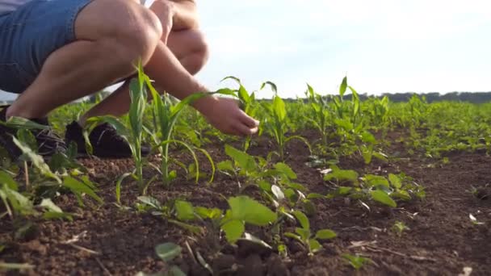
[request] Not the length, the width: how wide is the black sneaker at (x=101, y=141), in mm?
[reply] 104 millimetres
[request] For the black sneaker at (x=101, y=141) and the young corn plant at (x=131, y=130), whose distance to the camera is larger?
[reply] The black sneaker
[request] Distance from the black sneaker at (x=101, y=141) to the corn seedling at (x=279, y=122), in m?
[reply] 0.531 metres
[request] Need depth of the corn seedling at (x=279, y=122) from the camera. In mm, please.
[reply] 2016 millimetres
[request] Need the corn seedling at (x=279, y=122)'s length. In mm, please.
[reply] 238 millimetres
